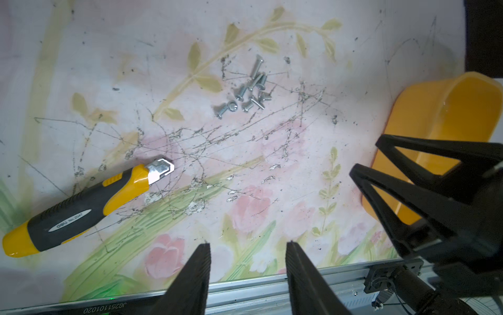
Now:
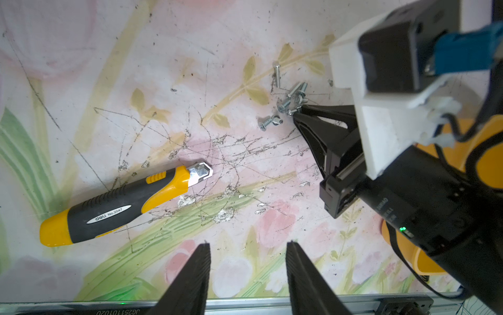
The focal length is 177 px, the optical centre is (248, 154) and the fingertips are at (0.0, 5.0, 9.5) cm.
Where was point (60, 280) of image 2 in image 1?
[41, 285]
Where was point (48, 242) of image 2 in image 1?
[14, 253]
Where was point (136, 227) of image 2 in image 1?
[106, 228]
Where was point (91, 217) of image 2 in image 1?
[51, 225]
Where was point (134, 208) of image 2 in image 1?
[95, 212]
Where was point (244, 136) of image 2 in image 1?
[202, 127]
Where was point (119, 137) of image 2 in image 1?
[68, 144]
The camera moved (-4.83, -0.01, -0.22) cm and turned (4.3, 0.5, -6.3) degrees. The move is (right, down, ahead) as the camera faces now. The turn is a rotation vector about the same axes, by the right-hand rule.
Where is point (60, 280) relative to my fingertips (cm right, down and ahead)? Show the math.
Same point in image 1: (41, 285)
Lens distortion: small
Without the rotation = (41, 285) rotated by (-4.3, -0.5, 6.3) degrees = (10, 282)
Parallax in x = 10 − 60 = -50 px
Pixels from centre = 10 − 248 = -238 px
Depth = (focal length × move right − pixels from centre × move ahead) / parallax = (177 × (-4.83) − (-238) × (-0.22)) / (-50) = (-854.91 − 52.36) / (-50) = -907.27 / (-50) = 18.1 cm
Right of the camera ≈ -19.3 cm
Down from the camera ≈ 12.1 cm
From the fingertips = (right, down, depth) − fingertips = (-19.3, 12.1, 18.1) − (0.0, 5.0, 9.5) = (-19.3, 7.1, 8.6) cm
Between the fingers? no
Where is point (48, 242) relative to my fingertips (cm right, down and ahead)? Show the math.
Same point in image 1: (14, 253)
Lens distortion: small
Without the rotation = (14, 253) rotated by (-4.3, -0.5, 6.3) degrees = (-11, 244)
Parallax in x = -11 − 48 = -59 px
Pixels from centre = -11 − 248 = -259 px
Depth = (focal length × move right − pixels from centre × move ahead) / parallax = (177 × (-4.83) − (-259) × (-0.22)) / (-59) = (-854.91 − 56.98) / (-59) = -911.89 / (-59) = 15.5 cm
Right of the camera ≈ -17.5 cm
Down from the camera ≈ 7.3 cm
From the fingertips = (right, down, depth) − fingertips = (-17.5, 7.3, 15.5) − (0.0, 5.0, 9.5) = (-17.5, 2.3, 6.0) cm
Between the fingers? no
